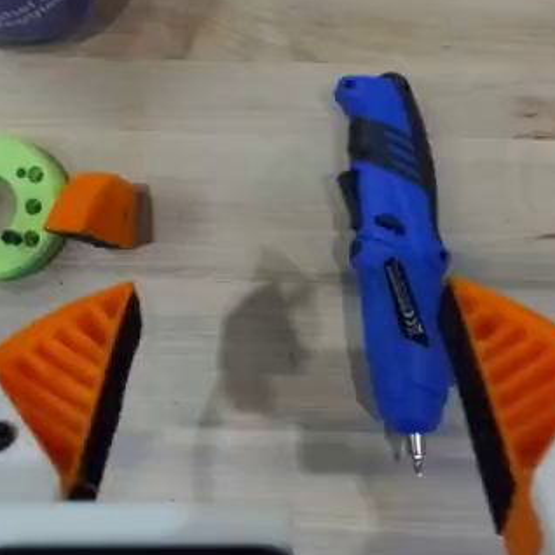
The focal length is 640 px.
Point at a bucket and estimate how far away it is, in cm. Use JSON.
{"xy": [18, 2], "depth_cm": 34.3}
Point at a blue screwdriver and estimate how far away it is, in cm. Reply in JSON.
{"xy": [398, 252], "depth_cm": 34.6}
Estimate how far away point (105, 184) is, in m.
0.335
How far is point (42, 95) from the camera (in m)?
0.405
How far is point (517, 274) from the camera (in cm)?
38.3
